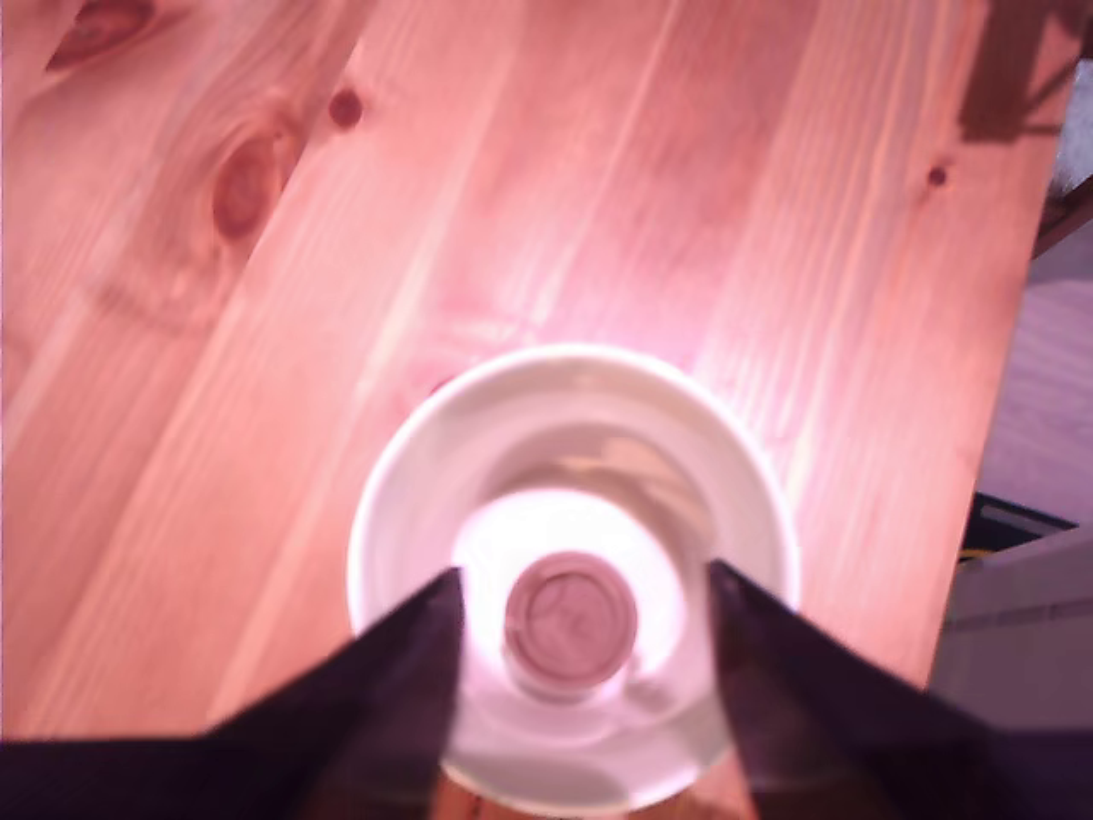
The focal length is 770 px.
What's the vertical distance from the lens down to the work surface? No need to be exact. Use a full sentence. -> The lens's height over the work surface is 9 in.
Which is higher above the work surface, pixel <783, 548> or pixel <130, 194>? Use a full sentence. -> Of pixel <783, 548> and pixel <130, 194>, pixel <783, 548> is higher.
